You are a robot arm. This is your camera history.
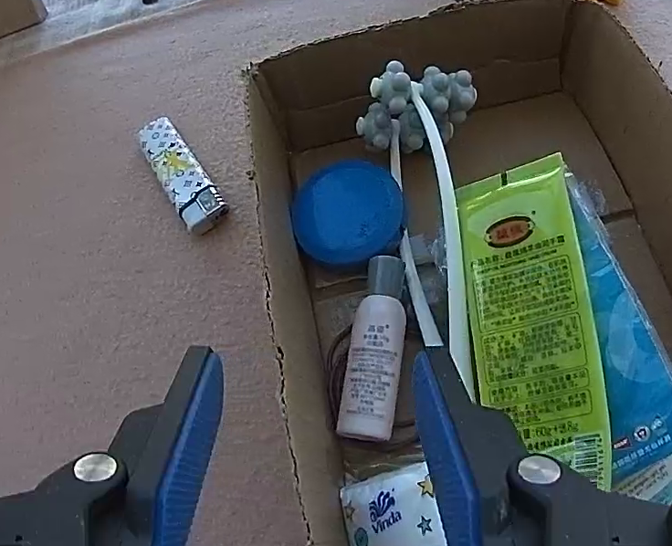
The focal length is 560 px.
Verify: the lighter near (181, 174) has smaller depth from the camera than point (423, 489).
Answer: No
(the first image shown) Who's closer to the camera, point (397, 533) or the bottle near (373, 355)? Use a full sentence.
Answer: Of point (397, 533) and the bottle near (373, 355), the camera is closer to point (397, 533).
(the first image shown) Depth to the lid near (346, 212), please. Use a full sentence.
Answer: The z-distance from the camera to the lid near (346, 212) is 23.9 centimeters.
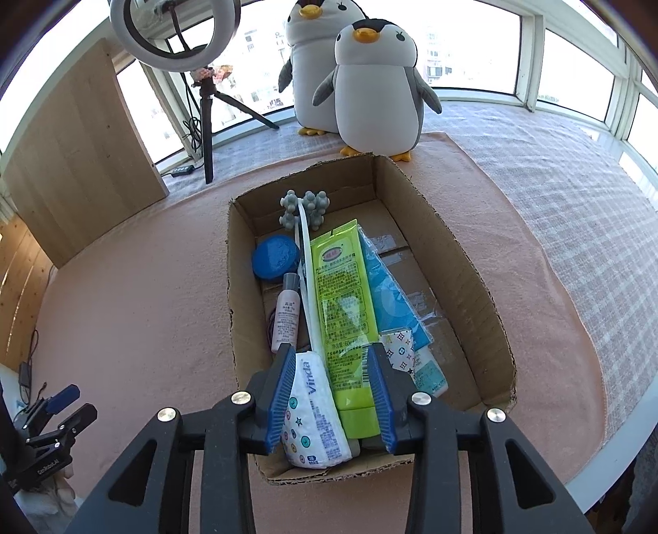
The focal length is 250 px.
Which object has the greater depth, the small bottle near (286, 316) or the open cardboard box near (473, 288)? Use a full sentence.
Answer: Of the small bottle near (286, 316) and the open cardboard box near (473, 288), the one with the larger depth is the small bottle.
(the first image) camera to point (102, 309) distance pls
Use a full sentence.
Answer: From the look of it, point (102, 309) is 26.7 centimeters from the camera.
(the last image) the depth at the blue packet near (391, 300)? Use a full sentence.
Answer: The distance between the lens and the blue packet near (391, 300) is 16.9 centimeters.
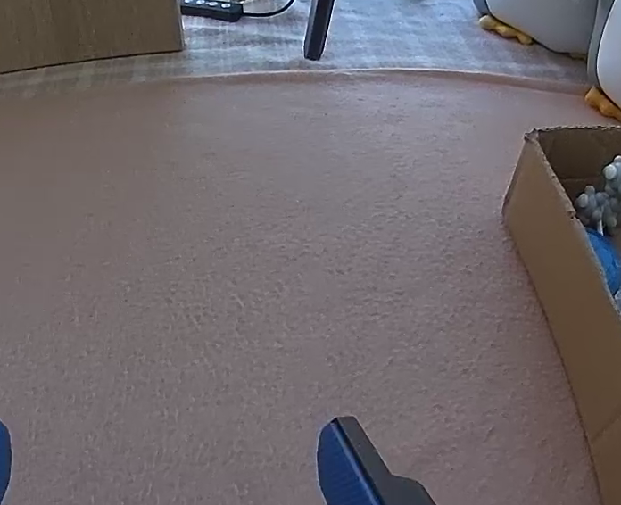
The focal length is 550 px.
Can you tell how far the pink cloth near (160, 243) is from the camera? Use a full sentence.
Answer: The pink cloth near (160, 243) is at a depth of 30.9 centimeters.
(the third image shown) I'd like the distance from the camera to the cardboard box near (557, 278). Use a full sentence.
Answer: The distance from the camera to the cardboard box near (557, 278) is 27.1 centimeters.
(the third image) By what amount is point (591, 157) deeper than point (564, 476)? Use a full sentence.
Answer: The range offset of point (591, 157) beyond point (564, 476) is 7.8 centimeters.
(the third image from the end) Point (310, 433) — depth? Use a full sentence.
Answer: Point (310, 433) has a depth from the camera of 18.2 centimeters.
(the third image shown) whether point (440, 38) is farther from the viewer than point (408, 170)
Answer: Yes
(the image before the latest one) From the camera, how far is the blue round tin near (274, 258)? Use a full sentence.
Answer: Seen from the camera, the blue round tin near (274, 258) lies at a depth of 24.2 centimeters.
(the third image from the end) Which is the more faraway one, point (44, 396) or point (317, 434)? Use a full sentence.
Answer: Measured from the camera, the farther of point (44, 396) and point (317, 434) is point (44, 396).
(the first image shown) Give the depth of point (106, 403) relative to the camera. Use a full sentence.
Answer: The distance between the lens and point (106, 403) is 24.4 centimeters.
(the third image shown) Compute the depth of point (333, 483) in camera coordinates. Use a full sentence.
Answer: Point (333, 483) sits 10.6 centimeters from the camera.
